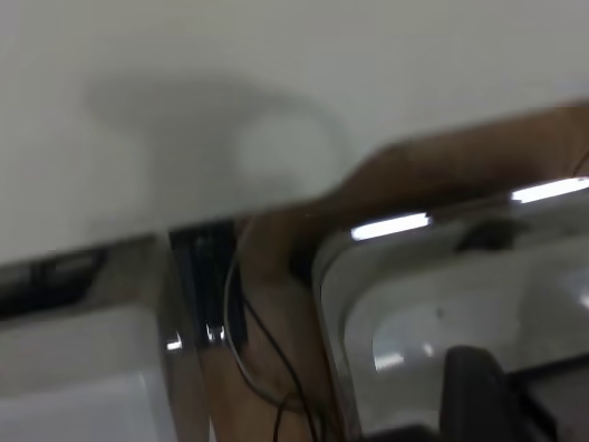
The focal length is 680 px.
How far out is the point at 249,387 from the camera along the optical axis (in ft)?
4.541

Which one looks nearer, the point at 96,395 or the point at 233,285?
the point at 96,395

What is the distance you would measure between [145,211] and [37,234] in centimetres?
6.5

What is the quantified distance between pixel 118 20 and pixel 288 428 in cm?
115.1

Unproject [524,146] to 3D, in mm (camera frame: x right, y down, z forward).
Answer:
(449, -145, 1330)

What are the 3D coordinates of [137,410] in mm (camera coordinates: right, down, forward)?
(-173, 209, 758)

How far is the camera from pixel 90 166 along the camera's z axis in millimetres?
418

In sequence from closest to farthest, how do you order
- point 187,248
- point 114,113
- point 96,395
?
point 114,113
point 96,395
point 187,248

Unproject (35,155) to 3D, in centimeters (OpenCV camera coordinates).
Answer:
(-15.3, -3.8, 41.2)

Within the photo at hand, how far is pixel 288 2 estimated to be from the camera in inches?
16.24

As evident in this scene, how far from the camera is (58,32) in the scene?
400 mm

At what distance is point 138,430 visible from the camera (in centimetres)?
76.3

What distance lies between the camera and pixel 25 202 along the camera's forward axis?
417 millimetres

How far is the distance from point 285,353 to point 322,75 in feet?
3.326

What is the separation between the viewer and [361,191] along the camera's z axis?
1.321 m

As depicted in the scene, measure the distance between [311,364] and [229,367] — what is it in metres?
0.167

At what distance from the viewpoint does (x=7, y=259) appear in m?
0.422

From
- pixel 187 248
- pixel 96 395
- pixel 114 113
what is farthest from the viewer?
pixel 187 248

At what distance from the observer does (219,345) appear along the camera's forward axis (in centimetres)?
135.5

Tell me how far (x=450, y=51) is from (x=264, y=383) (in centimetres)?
106.4

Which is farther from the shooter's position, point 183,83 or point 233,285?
point 233,285

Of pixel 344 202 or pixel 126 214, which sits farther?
pixel 344 202

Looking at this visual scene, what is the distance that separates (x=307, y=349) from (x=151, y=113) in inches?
40.19
